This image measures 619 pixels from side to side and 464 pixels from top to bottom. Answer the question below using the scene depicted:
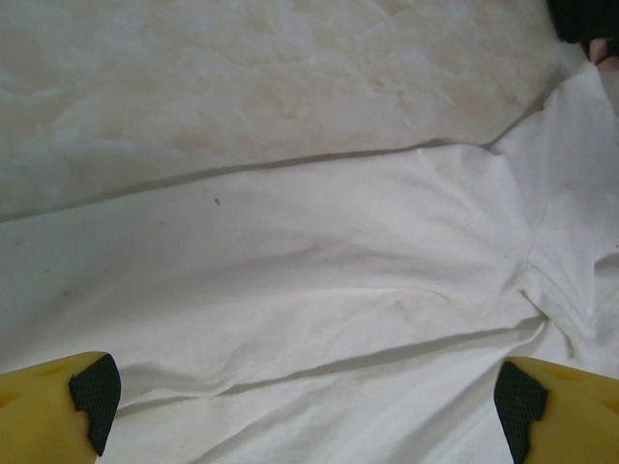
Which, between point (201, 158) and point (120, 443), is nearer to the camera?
point (120, 443)

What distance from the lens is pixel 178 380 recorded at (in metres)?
0.19

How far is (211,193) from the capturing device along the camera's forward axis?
0.724 ft

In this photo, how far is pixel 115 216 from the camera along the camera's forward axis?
0.20 m

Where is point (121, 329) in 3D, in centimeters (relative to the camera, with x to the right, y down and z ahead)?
(-8.9, 4.6, 18.6)

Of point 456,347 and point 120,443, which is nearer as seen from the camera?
point 120,443

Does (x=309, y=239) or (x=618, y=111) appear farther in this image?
(x=618, y=111)

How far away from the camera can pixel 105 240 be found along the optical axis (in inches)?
7.62

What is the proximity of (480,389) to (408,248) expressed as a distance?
107 millimetres

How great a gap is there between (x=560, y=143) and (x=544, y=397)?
0.37 metres

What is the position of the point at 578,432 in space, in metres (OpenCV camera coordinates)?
(0.049, 0.035, 0.068)

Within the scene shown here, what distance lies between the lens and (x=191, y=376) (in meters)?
0.19

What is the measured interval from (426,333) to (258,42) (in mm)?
228

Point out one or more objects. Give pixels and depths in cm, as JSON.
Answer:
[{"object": "shirt", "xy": [290, 272], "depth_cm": 22.7}]

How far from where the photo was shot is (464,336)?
0.26m

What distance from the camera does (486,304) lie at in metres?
0.28

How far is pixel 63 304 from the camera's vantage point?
0.18 meters

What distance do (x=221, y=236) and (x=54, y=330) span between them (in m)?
0.09
